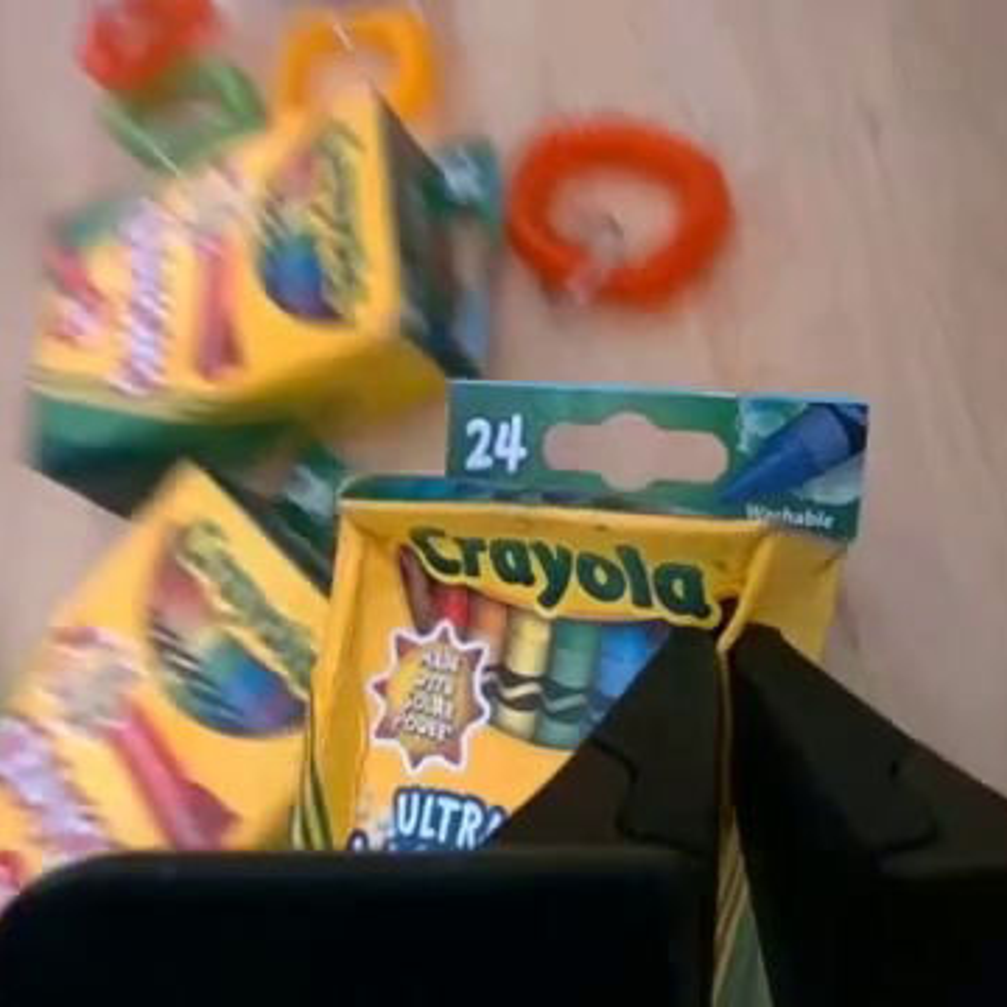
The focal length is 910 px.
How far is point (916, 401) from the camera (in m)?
0.181
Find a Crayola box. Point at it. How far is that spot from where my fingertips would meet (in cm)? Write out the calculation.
Where the fingertips would meet: at (713, 657), depth ≈ 10.9 cm
Crayola box: at (261, 306), depth ≈ 21.0 cm
Ahead = object depth - fingertip depth = 21.0 - 10.9 = 10.1 cm
Right of the fingertips ≈ -9.5 cm
Down from the fingertips ≈ -6.4 cm
Distance = sqrt(ahead^2 + right^2 + down^2) = sqrt(10.1^2 + (-9.5)^2 + (-6.4)^2) = 15.3 cm
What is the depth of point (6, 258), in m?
0.276
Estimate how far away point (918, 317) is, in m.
0.185
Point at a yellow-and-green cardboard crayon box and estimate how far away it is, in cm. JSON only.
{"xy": [521, 574], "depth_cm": 11.7}
